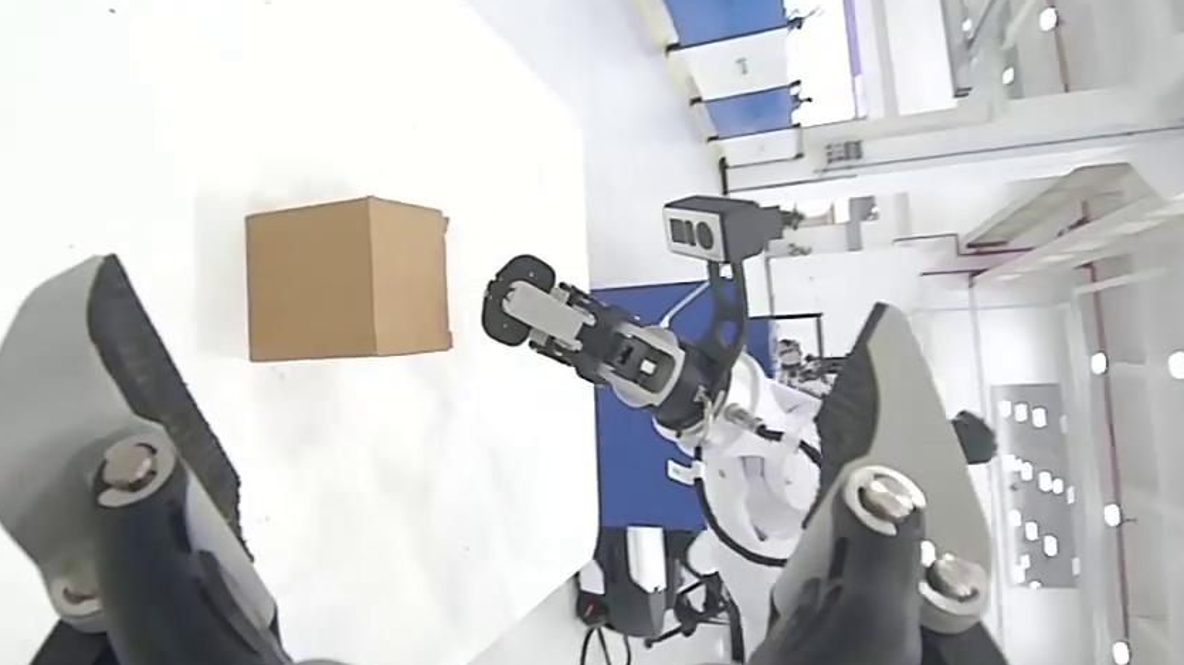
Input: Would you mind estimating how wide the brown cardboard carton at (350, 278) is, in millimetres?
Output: ~107 mm
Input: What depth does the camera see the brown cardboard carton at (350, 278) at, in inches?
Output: ~13.3 in
